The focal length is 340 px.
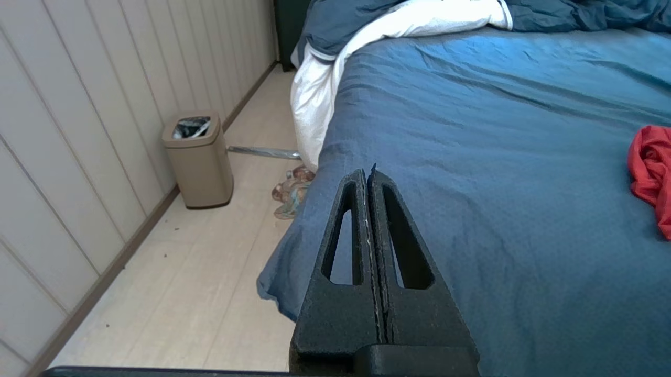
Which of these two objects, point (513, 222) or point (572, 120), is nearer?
point (513, 222)

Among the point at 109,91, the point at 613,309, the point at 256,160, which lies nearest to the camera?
the point at 613,309

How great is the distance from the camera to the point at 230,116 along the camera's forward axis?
57.28 inches

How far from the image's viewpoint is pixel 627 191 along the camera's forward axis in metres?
0.393

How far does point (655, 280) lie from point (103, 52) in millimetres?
1064

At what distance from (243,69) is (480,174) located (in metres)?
1.410

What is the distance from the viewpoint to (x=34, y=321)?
0.684m

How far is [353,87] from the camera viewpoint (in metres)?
0.623

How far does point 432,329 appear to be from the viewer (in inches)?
2.79

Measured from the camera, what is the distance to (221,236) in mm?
962

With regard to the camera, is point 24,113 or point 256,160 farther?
point 256,160

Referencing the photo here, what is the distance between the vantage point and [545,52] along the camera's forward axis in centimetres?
76.1

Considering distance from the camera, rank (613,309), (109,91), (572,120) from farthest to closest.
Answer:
(109,91) > (572,120) > (613,309)

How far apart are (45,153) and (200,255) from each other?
15.86 inches

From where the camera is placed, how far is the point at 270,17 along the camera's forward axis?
71.78 inches

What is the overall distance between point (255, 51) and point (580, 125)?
4.884ft

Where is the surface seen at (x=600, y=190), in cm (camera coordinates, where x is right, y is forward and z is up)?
(31.1, 39.6, 0.5)

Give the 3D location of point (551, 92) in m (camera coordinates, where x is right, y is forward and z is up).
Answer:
(0.380, 0.592, 0.180)

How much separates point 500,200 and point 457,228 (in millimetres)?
65

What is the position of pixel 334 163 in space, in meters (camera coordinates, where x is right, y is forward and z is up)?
(0.000, 0.441, 0.041)

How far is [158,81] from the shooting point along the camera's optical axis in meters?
0.992

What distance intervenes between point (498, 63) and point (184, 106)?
937 millimetres

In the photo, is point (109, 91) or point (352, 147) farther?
point (109, 91)
